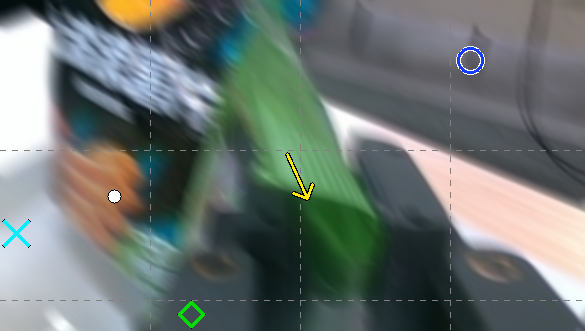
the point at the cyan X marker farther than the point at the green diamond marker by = 10.2 inches
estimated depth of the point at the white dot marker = 9.2 inches
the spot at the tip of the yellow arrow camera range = 3.2 inches
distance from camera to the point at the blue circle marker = 70.7 inches
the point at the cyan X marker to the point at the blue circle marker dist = 67.1 inches
